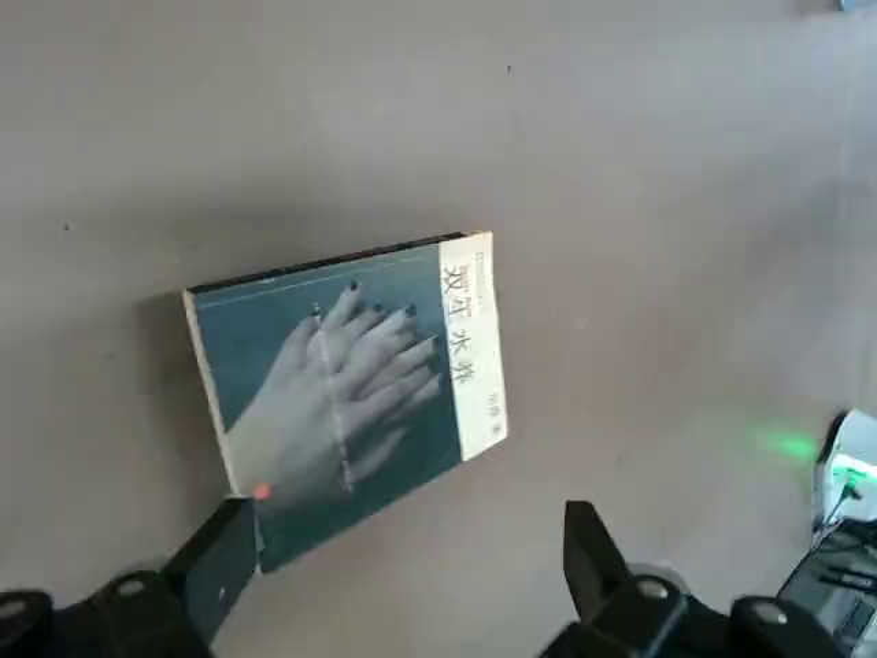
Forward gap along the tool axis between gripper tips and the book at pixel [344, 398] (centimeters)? Estimated 16.4 cm.
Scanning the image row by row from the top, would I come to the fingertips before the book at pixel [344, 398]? No.
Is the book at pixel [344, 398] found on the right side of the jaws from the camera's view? No
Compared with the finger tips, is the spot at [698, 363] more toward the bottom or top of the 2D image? The spot at [698, 363] is closer to the top edge than the finger tips.
